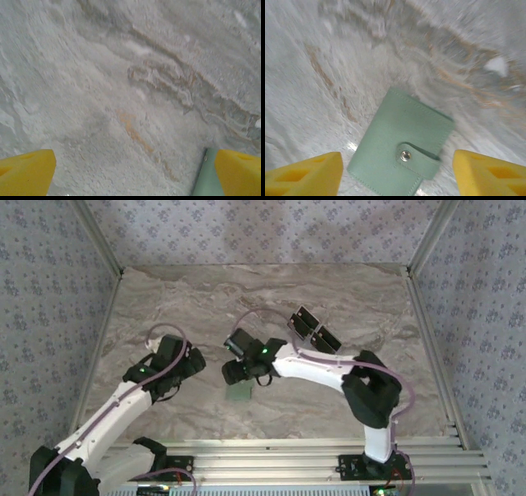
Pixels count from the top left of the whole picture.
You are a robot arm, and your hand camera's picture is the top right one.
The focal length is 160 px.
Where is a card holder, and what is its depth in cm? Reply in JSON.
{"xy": [394, 143], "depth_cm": 15.6}
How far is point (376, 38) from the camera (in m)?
0.186
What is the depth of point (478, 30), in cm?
16.2
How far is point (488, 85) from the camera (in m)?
0.159
